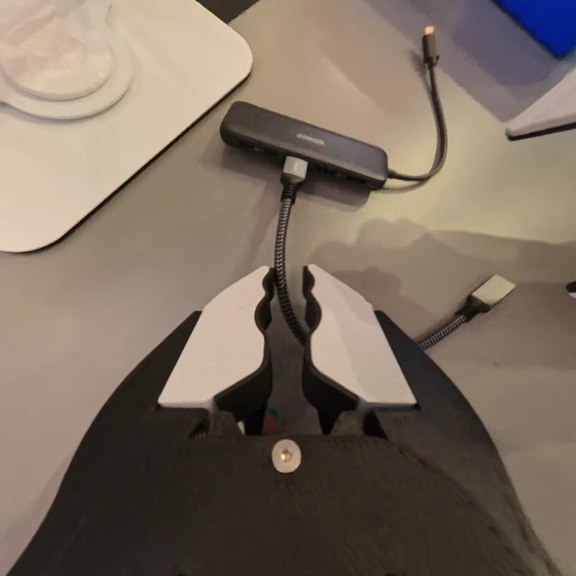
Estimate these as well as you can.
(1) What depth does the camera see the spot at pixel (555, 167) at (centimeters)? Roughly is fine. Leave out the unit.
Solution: 22
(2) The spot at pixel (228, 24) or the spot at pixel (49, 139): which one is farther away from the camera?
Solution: spot at pixel (228, 24)
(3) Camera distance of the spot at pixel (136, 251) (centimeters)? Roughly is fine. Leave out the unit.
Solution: 15
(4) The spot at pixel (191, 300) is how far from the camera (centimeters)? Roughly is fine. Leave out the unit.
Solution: 15
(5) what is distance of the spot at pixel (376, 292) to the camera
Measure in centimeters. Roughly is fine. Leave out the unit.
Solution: 17
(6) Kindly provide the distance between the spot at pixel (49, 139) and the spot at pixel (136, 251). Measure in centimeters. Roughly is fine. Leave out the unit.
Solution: 9
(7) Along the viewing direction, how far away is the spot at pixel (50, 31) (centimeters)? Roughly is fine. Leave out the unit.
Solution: 16
